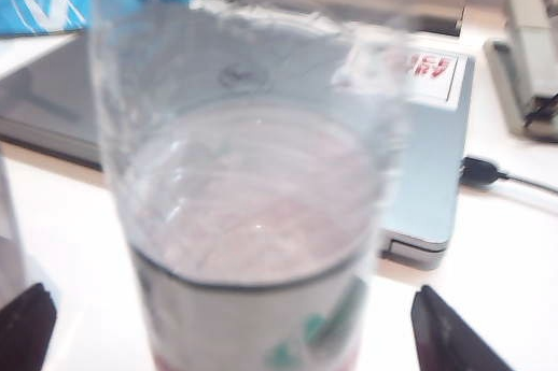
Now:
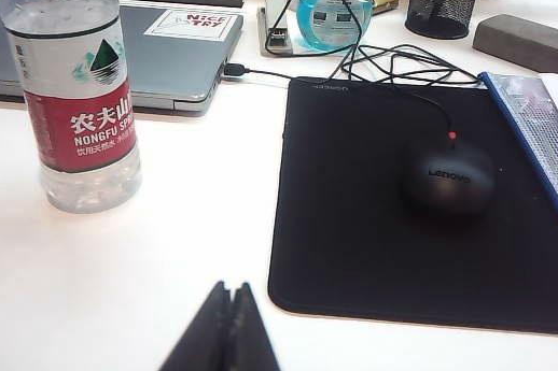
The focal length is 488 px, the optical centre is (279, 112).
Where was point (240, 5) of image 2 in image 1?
[456, 33]
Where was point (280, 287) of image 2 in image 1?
out of view
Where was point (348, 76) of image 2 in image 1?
out of view
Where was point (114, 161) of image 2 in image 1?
out of view
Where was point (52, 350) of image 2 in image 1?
out of view
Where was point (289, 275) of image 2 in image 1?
out of view
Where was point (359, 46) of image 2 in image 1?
out of view
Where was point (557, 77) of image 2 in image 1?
out of view
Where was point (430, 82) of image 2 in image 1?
out of view
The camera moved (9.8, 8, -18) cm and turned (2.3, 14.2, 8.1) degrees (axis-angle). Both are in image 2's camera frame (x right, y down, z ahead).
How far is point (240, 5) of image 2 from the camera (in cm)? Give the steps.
In image 1: (456, 33)
Lens distortion: small
With the camera's turn undone = (456, 33) rotated by (-2.3, -14.2, -8.1) degrees = (317, 42)
Shift in x = 317 - 240 = 77 px
Pixels from centre = 317 - 279 = 38 px
Depth = (focal length × move right - pixels from centre × move ahead) / shift = (488 × 9.8 - 38 × (-18)) / 77 = (4782.4 - (-684)) / 77 = 5466.4 / 77 = 71.0 cm
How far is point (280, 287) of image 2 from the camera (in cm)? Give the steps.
In image 1: out of view, so can't triangulate
Estimated depth ≈ 28.2 cm
